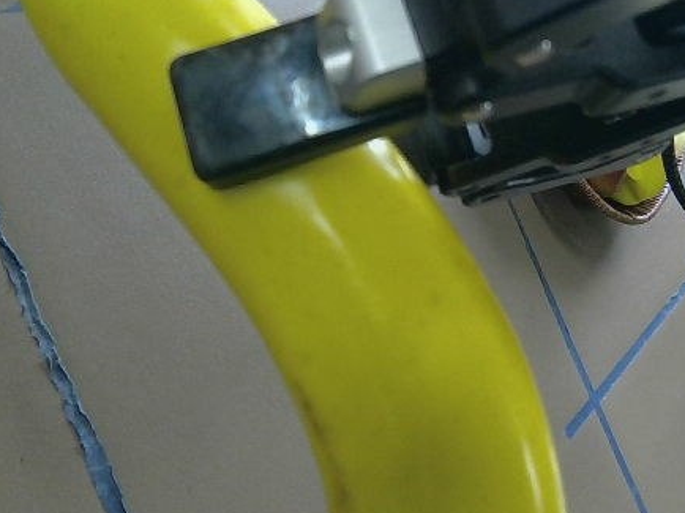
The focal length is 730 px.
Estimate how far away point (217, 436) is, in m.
0.369
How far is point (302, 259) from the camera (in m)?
0.139
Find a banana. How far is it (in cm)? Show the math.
Position in the image: (379, 319)
Edge pixels: (219, 269), (403, 162)
Span in pixels = √((403 - 219)² + (269 - 162)²) = 213 px
Physical span ≈ 4.3 cm
Distance from the camera = focal length × physical span / span in pixels = 730 × 4.3 / 213 = 14.7 cm
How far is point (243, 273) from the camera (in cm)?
14.2
